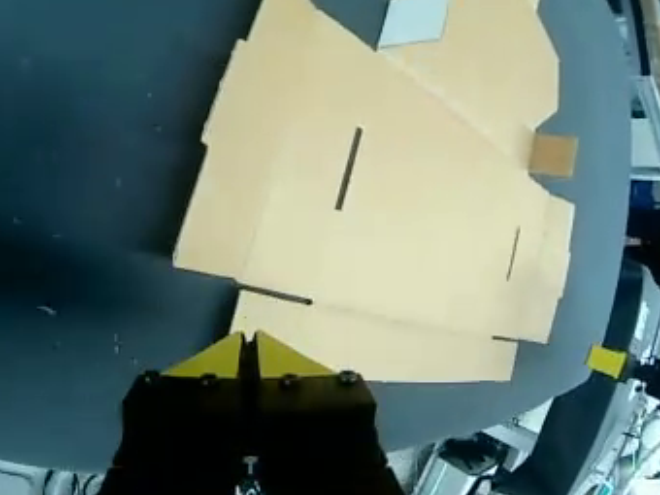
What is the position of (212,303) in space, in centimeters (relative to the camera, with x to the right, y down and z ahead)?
(-5.0, 2.5, 17.3)

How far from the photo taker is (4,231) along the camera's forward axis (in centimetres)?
11.6

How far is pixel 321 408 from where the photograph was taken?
3.03 inches

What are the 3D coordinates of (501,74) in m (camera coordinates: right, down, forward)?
(0.145, -0.132, 0.291)

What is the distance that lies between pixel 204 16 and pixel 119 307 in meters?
0.130

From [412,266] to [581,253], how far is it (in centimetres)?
33.9

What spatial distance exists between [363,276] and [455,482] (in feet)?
5.402

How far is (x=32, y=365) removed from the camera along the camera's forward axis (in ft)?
0.422

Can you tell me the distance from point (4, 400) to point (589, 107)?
62.4 cm

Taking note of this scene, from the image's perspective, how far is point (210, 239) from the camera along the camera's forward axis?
15.5 centimetres

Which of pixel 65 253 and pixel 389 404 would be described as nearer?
pixel 65 253

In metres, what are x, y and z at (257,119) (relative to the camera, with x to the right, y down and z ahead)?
(-0.029, -0.052, 0.160)

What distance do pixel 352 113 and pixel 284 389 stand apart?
15.7 centimetres

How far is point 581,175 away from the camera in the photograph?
42.6 centimetres

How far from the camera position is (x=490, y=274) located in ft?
1.001

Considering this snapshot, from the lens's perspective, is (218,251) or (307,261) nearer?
(218,251)

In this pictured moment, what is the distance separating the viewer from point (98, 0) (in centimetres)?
12.1

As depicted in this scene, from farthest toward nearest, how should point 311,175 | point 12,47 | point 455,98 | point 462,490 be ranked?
point 462,490 > point 455,98 > point 311,175 > point 12,47

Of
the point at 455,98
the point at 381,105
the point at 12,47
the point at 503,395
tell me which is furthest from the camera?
the point at 503,395

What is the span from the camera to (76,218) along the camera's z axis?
13.3 cm

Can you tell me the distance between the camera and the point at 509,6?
30.0 centimetres

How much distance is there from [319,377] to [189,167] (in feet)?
0.351
